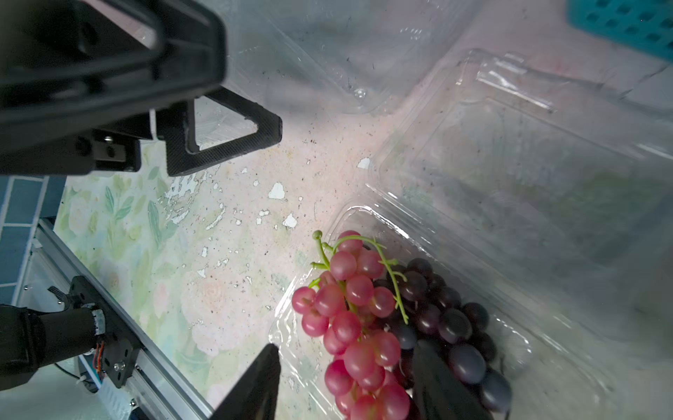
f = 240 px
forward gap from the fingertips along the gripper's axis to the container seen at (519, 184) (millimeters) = 100
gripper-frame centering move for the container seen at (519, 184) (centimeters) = right: 13 and up: 3
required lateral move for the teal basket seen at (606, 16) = right
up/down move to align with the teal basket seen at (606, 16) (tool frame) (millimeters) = up: 129
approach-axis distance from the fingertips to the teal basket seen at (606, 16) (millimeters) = 134
